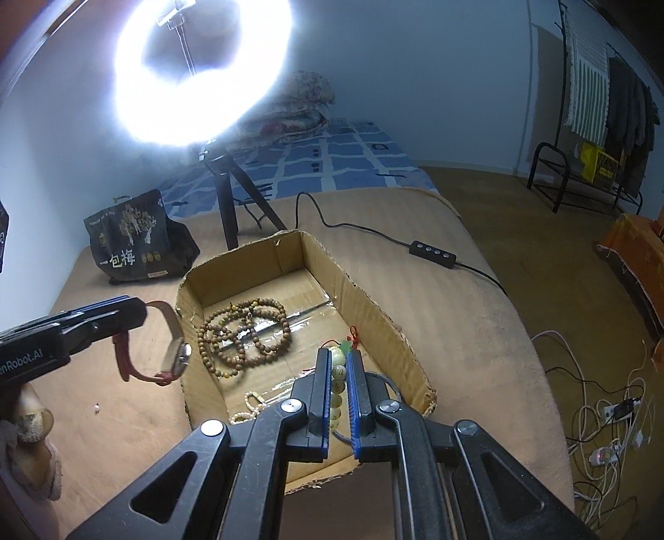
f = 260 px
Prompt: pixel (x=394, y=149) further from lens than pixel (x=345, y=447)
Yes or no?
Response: yes

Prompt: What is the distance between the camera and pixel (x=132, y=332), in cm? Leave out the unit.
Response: 29.3

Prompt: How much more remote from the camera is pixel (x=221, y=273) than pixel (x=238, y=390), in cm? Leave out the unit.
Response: 6.7

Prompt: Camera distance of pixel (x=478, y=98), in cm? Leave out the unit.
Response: 110.3

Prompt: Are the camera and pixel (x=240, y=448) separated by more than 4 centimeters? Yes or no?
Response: yes

